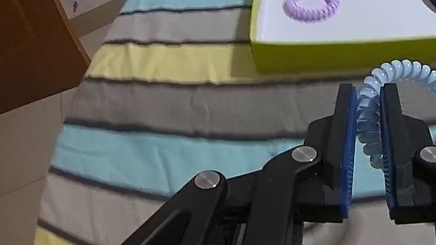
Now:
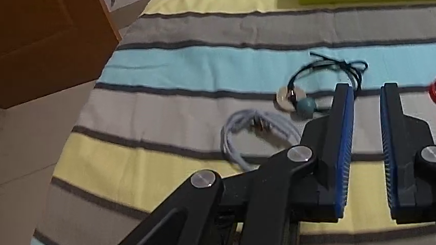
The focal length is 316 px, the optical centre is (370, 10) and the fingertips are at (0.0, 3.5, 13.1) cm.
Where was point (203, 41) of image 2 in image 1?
[151, 125]
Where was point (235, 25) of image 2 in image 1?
[185, 102]
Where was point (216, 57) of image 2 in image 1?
[167, 147]
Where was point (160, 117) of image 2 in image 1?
[119, 219]
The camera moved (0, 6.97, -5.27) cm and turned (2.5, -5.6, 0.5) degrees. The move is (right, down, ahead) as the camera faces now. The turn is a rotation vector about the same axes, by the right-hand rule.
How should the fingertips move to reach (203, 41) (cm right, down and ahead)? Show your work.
In image 1: (151, 125)
Lens distortion: too large to triangulate
Depth ≈ 25.4 cm
Right of the camera ≈ -14.9 cm
Down from the camera ≈ 2.8 cm
From the fingertips = (right, down, depth) − fingertips = (-14.9, 2.8, 25.4) − (0.0, 3.5, 13.1) = (-14.9, -0.7, 12.3) cm
Between the fingers? no
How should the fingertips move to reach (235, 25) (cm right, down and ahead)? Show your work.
In image 1: (185, 102)
Lens distortion: too large to triangulate
Depth ≈ 27.6 cm
Right of the camera ≈ -12.6 cm
Down from the camera ≈ 1.4 cm
From the fingertips = (right, down, depth) − fingertips = (-12.6, 1.4, 27.6) − (0.0, 3.5, 13.1) = (-12.6, -2.1, 14.5) cm
Between the fingers? no
